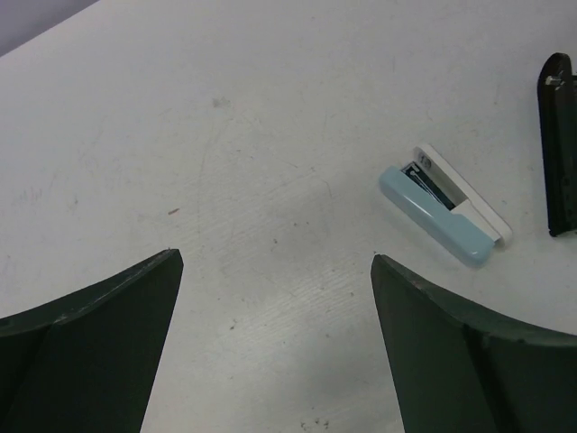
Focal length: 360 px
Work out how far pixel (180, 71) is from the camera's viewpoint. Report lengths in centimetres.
Approx. 41.2 centimetres.
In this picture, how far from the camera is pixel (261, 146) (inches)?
Approx. 14.1 inches.
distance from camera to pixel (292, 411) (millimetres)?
Approx. 279 millimetres.
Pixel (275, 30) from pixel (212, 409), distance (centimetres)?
Approx. 39.1 centimetres.
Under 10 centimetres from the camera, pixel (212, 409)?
No.
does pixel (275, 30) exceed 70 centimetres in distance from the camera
No.
